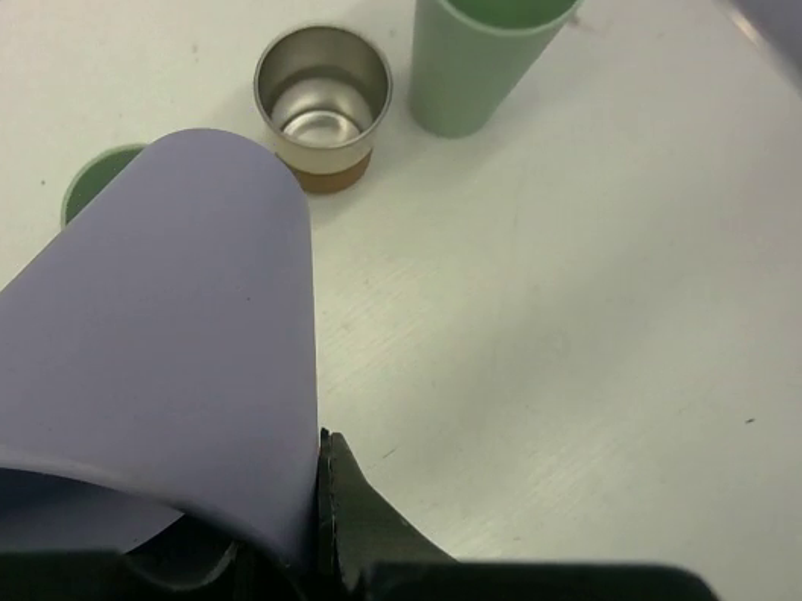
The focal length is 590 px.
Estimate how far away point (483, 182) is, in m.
0.409
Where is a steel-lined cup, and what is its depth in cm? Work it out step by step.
Location: (324, 82)
Edge pixels: (254, 84), (375, 127)
Apparent size = √((375 - 254)² + (127 - 84)²) = 128 px
Real size ≈ 7.7 cm
Depth = focal length × real size / apparent size = 590 × 7.7 / 128 = 35.5 cm
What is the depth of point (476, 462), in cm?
38.8
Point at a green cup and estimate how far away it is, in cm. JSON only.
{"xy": [476, 46], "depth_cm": 30.1}
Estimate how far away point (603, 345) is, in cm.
39.8
